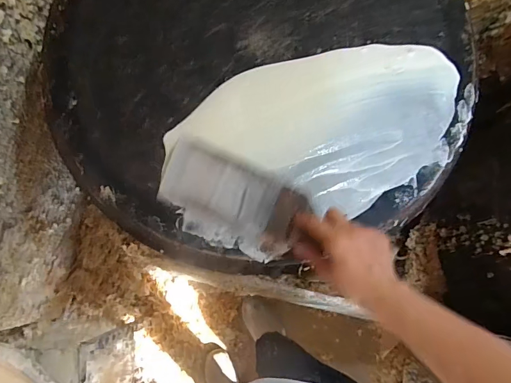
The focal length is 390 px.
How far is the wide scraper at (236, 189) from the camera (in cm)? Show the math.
Edge pixels: (164, 162), (295, 231)
Real span ≈ 19.3 cm
Span in the image = √((295 - 164)² + (231 - 162)²) = 148 px
Depth = focal length · real span / span in the image = 390 · 19.3 / 148 = 50.9 cm
